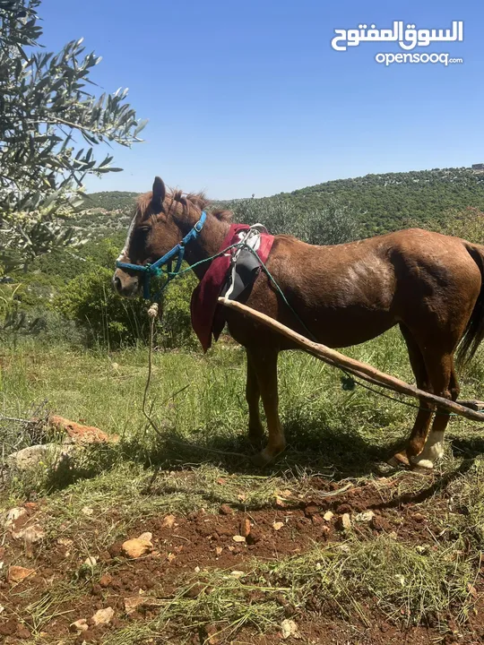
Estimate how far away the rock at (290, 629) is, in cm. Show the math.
Edges: (286, 619), (286, 639)
Real size ≈ 9.3 cm
Size in pixels = 639 - 619 = 20 px
Focal length ≈ 410 px
Distance = focal length × real size / size in pixels = 410 × 9.3 / 20 = 190.7 cm
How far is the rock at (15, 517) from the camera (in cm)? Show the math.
Edges: (2, 525), (23, 507)
Real size ≈ 18.2 cm
Size in pixels = √((23 - 2)² + (525 - 507)²) = 28 px
Distance = focal length × real size / size in pixels = 410 × 18.2 / 28 = 266.5 cm
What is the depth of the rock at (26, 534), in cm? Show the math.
Edges: (14, 539), (42, 528)
Real size ≈ 18.3 cm
Size in pixels = √((42 - 14)² + (539 - 528)²) = 30 px
Distance = focal length × real size / size in pixels = 410 × 18.3 / 30 = 250.1 cm
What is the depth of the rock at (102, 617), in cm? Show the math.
Edges: (91, 616), (113, 616)
Real size ≈ 10.5 cm
Size in pixels = 113 - 91 = 22 px
Distance = focal length × real size / size in pixels = 410 × 10.5 / 22 = 195.7 cm
